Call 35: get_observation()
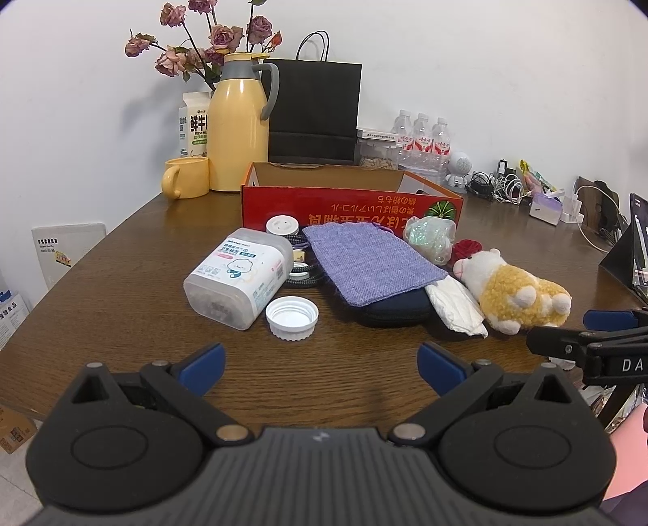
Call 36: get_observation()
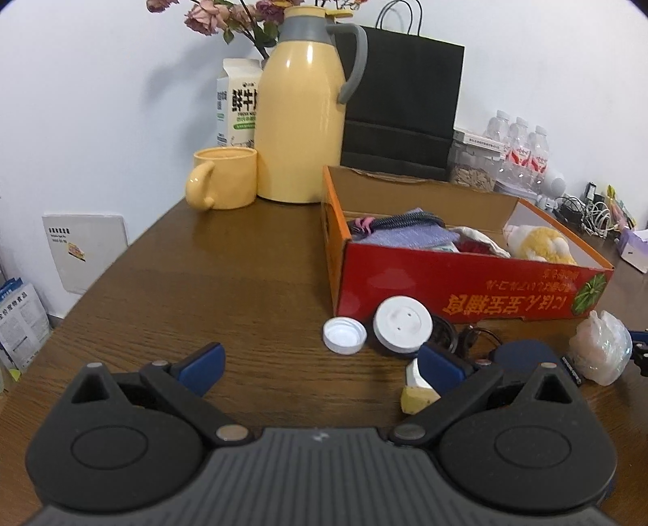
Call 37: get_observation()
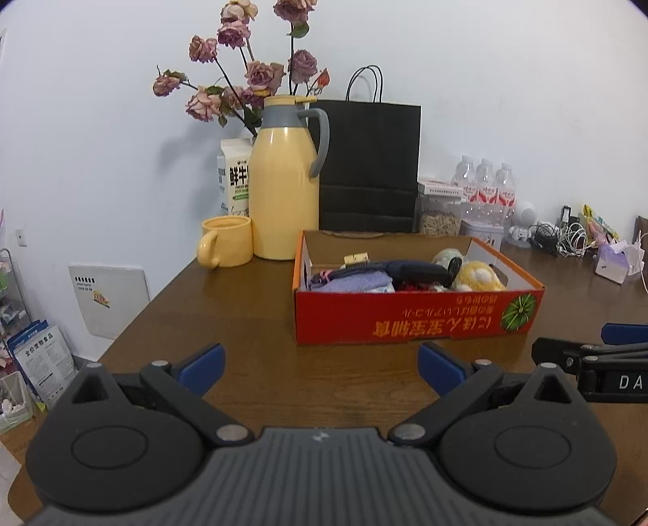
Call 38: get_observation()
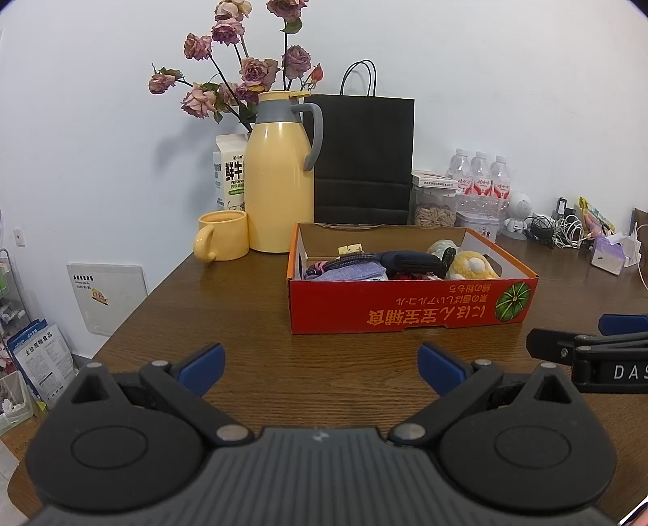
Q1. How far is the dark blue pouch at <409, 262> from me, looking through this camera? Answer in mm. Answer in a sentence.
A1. The distance between the camera and the dark blue pouch at <409, 262> comes out to 395 mm.

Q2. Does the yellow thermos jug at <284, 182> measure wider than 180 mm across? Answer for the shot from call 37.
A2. No

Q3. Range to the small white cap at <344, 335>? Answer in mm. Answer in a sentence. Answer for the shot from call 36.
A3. The distance from the camera to the small white cap at <344, 335> is 210 mm.

